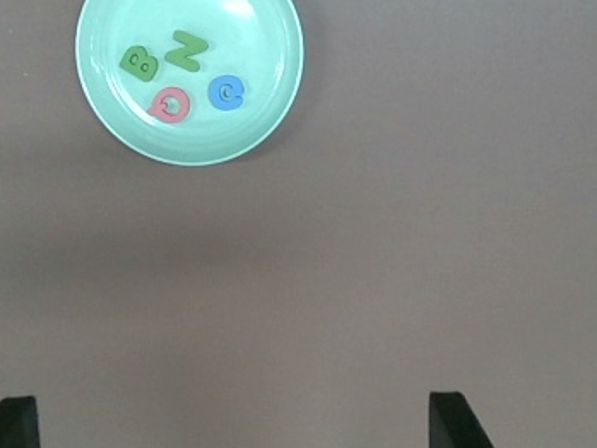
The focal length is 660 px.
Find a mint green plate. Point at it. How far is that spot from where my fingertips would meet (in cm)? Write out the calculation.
Where the fingertips would meet: pixel (234, 406), depth ≈ 16.4 cm
Mint green plate: pixel (189, 29), depth ≈ 59.1 cm
Forward = object depth - fingertip depth = 59.1 - 16.4 = 42.7 cm
Right of the fingertips ≈ -6.8 cm
Down from the fingertips ≈ -18.1 cm
Distance = √(forward² + right² + down²) = √(42.7² + (-6.8)² + (-18.1)²) = 46.9 cm
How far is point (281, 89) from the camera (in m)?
0.59
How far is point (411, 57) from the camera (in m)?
0.59
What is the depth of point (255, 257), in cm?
63.4
